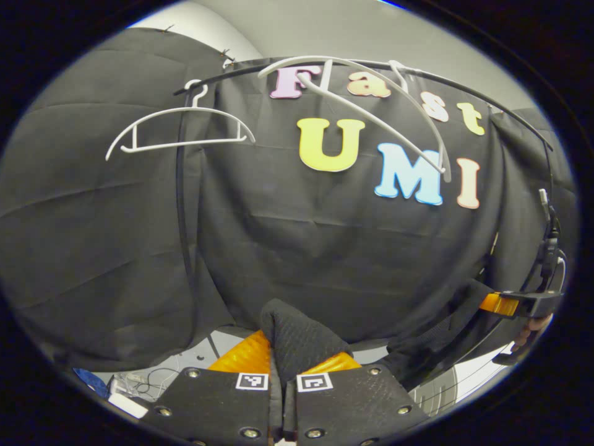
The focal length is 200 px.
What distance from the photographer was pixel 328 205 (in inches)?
29.97

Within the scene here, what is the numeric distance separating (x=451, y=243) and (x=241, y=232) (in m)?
0.922

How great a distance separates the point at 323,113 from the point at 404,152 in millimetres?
387

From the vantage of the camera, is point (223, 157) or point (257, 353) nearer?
point (257, 353)

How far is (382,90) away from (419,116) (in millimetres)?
219

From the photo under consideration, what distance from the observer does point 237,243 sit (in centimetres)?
86.7

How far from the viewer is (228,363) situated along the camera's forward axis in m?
0.065

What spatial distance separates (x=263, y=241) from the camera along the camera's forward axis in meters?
0.843

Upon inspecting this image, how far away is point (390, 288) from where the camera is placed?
77.4 cm

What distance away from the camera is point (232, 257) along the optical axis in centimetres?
89.0

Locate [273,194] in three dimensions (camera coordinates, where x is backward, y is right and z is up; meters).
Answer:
(-0.793, -0.094, 0.131)

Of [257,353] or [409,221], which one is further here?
[409,221]

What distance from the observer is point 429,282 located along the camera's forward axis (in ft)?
2.282

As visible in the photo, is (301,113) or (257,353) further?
(301,113)

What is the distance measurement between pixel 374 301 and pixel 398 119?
0.950 metres

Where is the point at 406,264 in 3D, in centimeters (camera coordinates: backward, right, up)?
(-72.4, 46.2, -19.2)

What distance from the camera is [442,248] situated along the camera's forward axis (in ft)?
2.134

